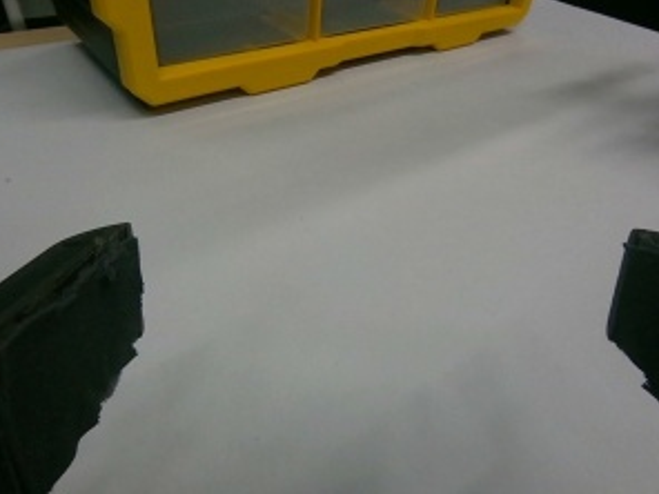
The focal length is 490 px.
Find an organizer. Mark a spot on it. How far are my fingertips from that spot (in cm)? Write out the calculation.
Where the fingertips would meet: pixel (370, 259), depth ≈ 11.4 cm
Organizer: pixel (199, 27), depth ≈ 29.0 cm
Forward = object depth - fingertip depth = 29.0 - 11.4 = 17.6 cm
Right of the fingertips ≈ -8.8 cm
Down from the fingertips ≈ -12.8 cm
Straight-line distance = √(forward² + right² + down²) = √(17.6² + (-8.8)² + (-12.8)²) = 23.5 cm
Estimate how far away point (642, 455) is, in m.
0.157
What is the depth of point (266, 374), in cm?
16.5
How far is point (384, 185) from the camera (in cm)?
25.8
